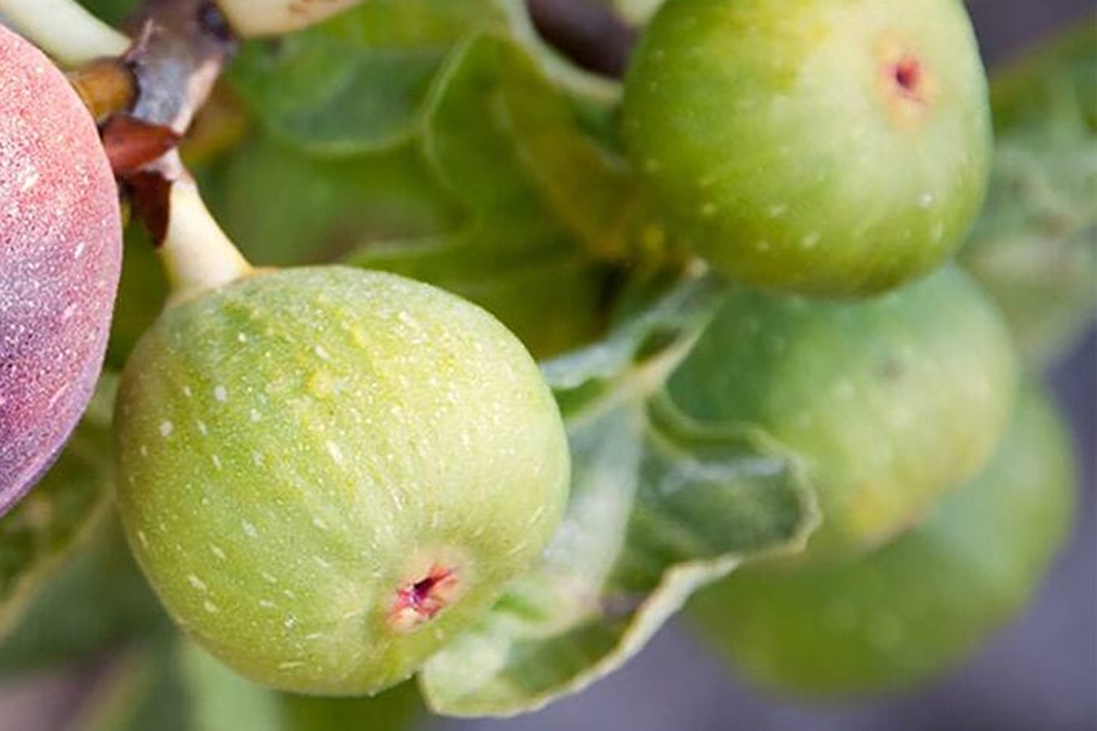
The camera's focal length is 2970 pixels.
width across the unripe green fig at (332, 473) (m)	0.04
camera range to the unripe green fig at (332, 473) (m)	0.24
